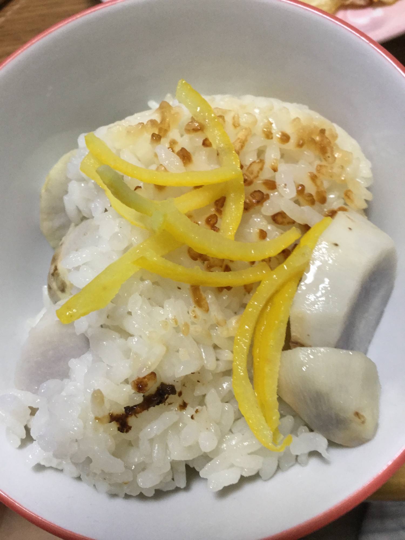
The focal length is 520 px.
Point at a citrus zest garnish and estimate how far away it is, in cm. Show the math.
Pixel: (248, 329)
Edges: (246, 421), (323, 219)
Apparent size = sqrt((323 - 246)^2 + (421 - 219)^2) = 216 px
Real size ≈ 5.6 cm
Distance = focal length * real size / apparent size = 520 * 5.6 / 216 = 13.5 cm
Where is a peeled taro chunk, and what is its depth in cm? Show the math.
Pixel: (344, 286)
Edges: (321, 345), (368, 221)
Apparent size = sqrt((368 - 321)^2 + (345 - 221)^2) = 133 px
Real size ≈ 3.6 cm
Distance = focal length * real size / apparent size = 520 * 3.6 / 133 = 14.1 cm
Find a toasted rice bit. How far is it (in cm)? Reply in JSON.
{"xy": [168, 117], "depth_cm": 15.7}
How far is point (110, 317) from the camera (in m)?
0.14
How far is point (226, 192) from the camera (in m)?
0.14
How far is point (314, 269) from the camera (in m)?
0.14
